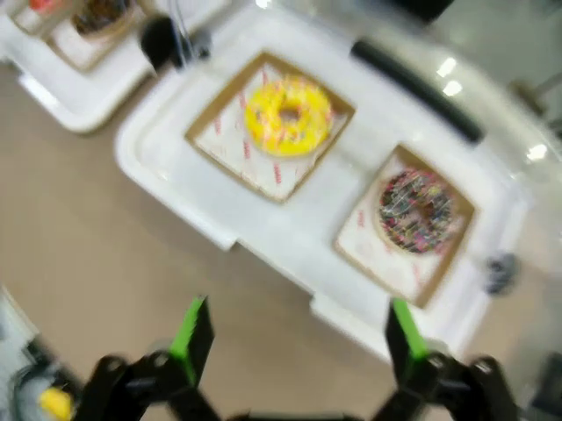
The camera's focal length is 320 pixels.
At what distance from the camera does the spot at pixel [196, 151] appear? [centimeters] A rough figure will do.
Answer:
~33 centimeters
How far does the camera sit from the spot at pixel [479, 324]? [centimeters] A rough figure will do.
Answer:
~34 centimeters
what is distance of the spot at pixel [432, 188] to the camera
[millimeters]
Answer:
~317 millimeters
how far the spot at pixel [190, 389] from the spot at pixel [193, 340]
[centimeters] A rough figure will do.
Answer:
~4 centimeters
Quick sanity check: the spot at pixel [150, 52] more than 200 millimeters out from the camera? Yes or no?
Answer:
Yes
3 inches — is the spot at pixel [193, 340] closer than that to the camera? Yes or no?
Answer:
No
